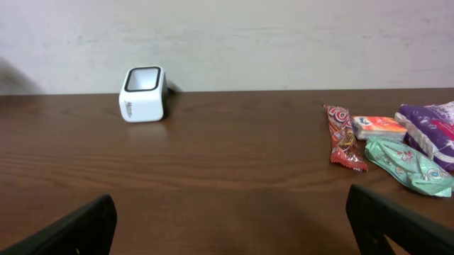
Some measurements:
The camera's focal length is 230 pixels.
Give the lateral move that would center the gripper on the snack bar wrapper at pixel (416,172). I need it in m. 0.245 m right
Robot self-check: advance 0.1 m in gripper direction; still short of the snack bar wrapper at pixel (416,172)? yes
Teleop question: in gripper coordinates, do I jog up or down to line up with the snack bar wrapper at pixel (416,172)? down
